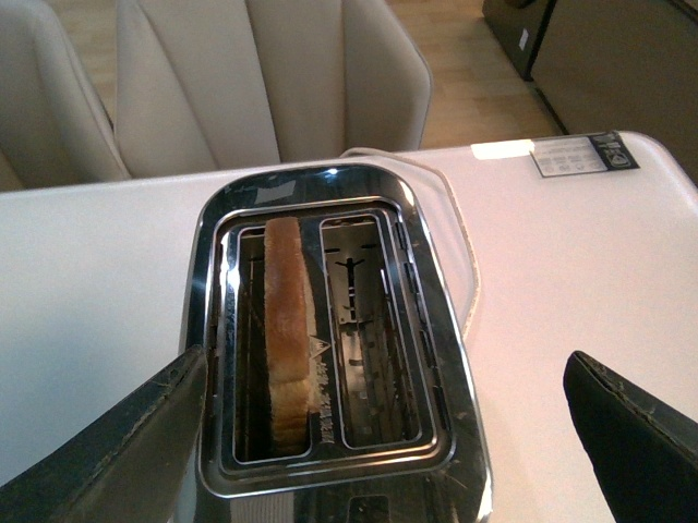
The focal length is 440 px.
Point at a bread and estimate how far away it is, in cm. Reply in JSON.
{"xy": [286, 328], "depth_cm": 19.8}
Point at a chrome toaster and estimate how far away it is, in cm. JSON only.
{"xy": [328, 349], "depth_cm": 23.1}
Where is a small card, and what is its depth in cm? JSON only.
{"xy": [578, 156], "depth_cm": 58.8}
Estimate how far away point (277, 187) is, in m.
0.302
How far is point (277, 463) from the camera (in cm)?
19.8
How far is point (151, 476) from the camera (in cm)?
7.7
